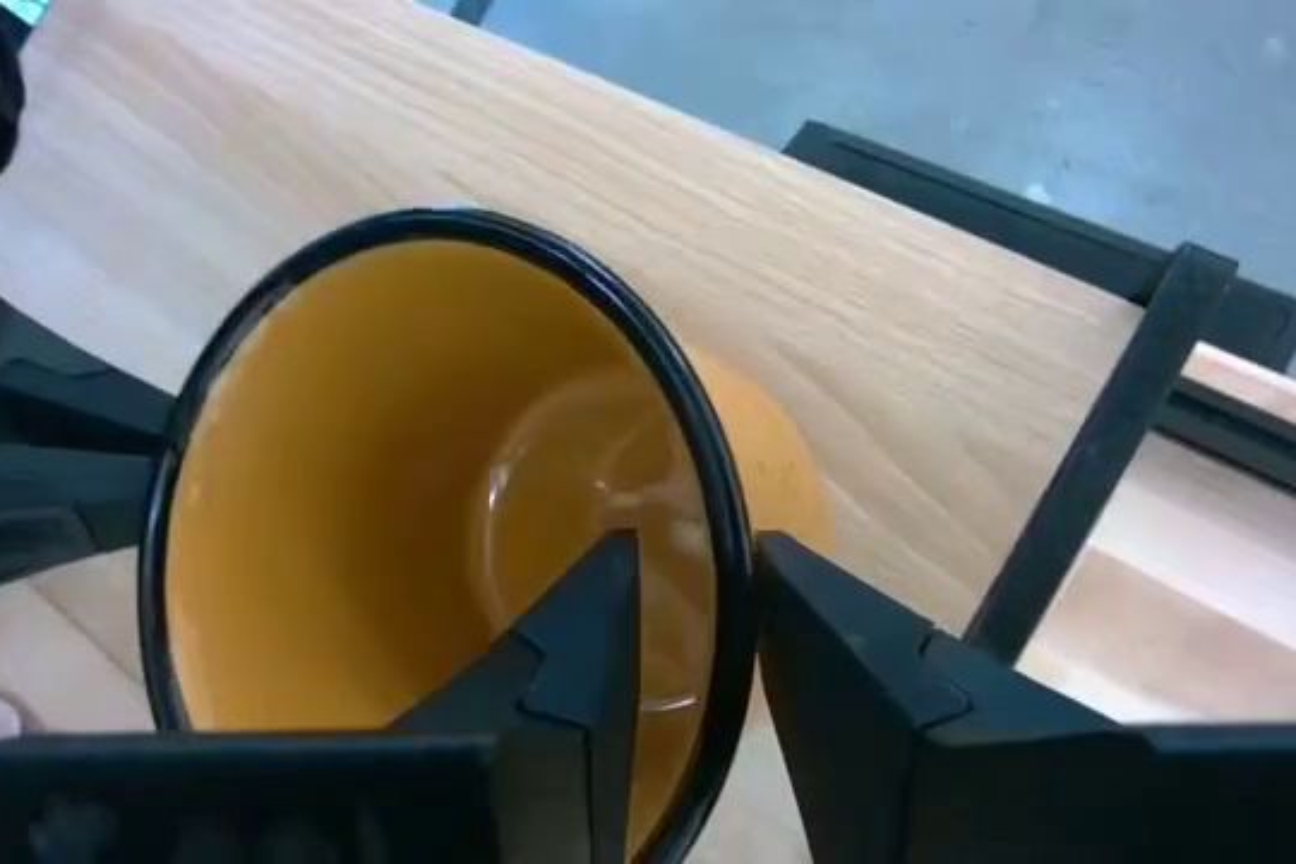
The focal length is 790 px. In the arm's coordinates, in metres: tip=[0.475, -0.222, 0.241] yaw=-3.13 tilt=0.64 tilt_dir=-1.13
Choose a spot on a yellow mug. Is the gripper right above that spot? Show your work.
Yellow mug: at (447, 409)
Going straight down, the gripper lands at: (717, 567)
Offset right in the image ≈ -0.062 m
Offset up in the image ≈ 0.034 m
Image right, in the arm's axes = (cos(yaw), sin(yaw)) = (cos(-3.13), sin(-3.13)) = (-1.000, -0.012)
Image up, in the arm's axes = (-sin(yaw), cos(yaw)) = (0.012, -1.000)
Move = offset right × image right + offset up × image up = -0.062 × (-1.000, -0.012) + 0.034 × (0.012, -1.000) = (0.062, -0.033) m
New position = tip + move = (0.475, -0.222) + (0.062, -0.033) = (0.537, -0.255) m
Distance to move = √(0.062² + (-0.033)²) = 0.070 m
Lined up (within 0.02 m)? 0.070 ≥ 0.02, so no
